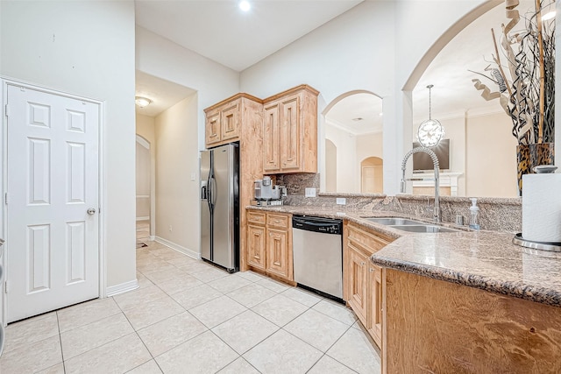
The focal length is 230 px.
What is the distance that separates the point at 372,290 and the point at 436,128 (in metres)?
4.13

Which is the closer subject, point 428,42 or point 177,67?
point 428,42

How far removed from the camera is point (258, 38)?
3.43 m

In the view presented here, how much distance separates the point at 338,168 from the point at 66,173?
6.31m

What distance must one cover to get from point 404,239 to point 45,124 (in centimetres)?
303

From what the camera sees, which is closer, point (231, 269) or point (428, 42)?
point (428, 42)

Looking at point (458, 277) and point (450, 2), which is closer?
point (458, 277)

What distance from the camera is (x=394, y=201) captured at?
2463 mm

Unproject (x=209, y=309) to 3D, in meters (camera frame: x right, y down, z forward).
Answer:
(-0.66, 1.15, 2.16)

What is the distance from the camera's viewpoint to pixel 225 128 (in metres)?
3.35

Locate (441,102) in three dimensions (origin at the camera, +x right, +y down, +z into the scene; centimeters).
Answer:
(365, -193, 526)

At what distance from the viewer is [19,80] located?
6.55 ft

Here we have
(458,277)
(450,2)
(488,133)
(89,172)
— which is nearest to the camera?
(458,277)

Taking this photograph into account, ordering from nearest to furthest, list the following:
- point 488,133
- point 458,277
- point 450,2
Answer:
1. point 458,277
2. point 450,2
3. point 488,133

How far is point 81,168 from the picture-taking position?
230 cm

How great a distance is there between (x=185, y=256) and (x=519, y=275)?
4.06 metres

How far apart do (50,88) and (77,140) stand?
49 cm

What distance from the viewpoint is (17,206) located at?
1.98 m

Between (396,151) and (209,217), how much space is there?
262 centimetres

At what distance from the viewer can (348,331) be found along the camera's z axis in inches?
71.9

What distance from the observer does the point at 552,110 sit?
112cm

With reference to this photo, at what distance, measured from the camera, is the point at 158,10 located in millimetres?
2852

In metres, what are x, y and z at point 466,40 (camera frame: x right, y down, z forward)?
(2.58, -2.03, 3.20)
